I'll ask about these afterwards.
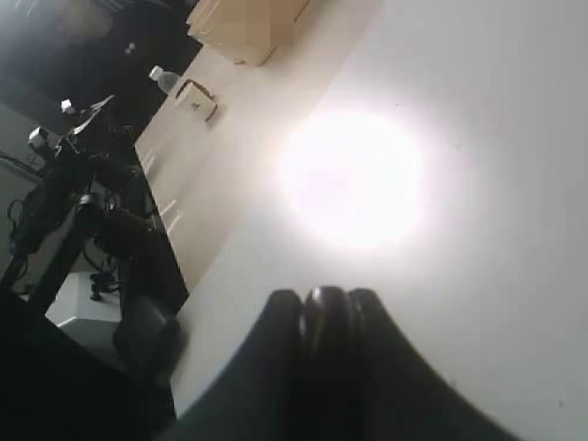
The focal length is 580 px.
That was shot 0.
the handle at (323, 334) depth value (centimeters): 10.0
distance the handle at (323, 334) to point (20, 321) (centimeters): 110.5
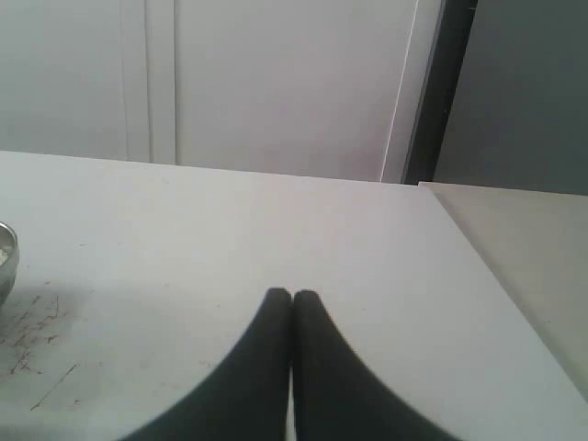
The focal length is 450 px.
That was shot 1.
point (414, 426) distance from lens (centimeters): 6.0
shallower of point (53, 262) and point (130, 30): point (53, 262)
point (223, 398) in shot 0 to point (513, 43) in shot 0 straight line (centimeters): 59.8
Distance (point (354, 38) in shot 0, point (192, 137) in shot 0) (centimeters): 70.8
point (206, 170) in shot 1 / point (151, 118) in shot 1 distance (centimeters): 16.4
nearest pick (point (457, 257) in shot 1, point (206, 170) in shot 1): point (457, 257) in shot 1
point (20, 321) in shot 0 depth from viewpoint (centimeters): 107.6
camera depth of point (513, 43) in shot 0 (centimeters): 59.0
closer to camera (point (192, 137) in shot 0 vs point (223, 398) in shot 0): point (223, 398) in shot 0
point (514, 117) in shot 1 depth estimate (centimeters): 75.1
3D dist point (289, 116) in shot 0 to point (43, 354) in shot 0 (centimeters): 58.8
